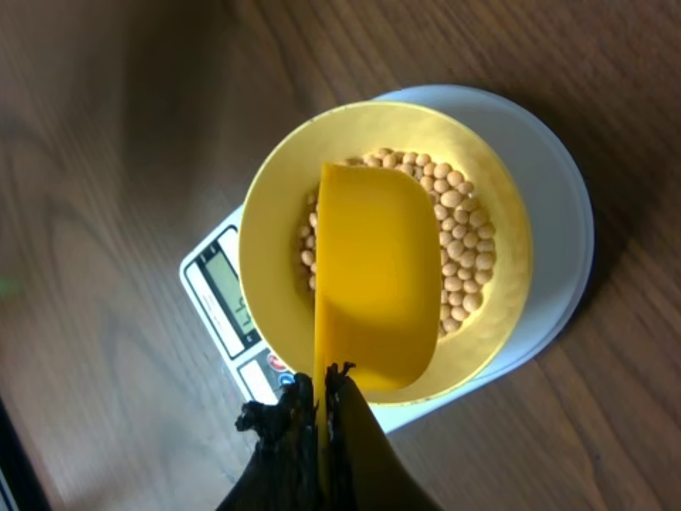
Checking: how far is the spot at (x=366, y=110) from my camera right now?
181 mm
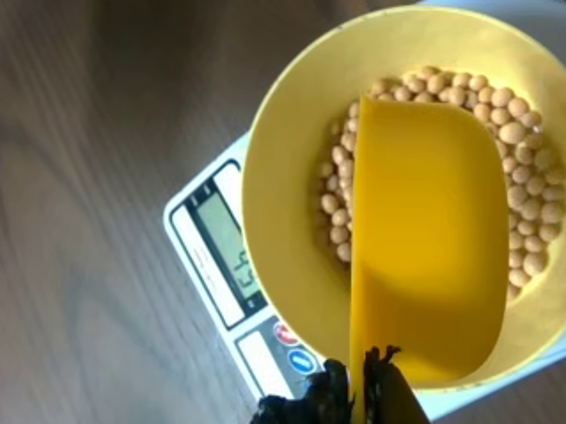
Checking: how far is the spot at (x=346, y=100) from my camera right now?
212 mm
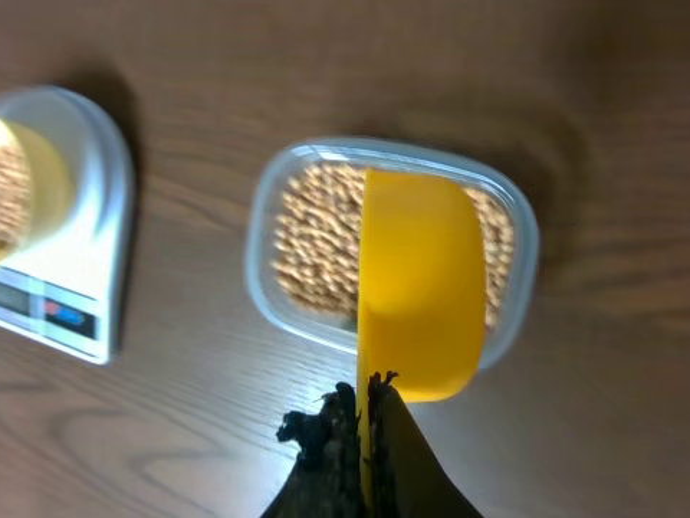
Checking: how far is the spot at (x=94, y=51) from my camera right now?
392 mm
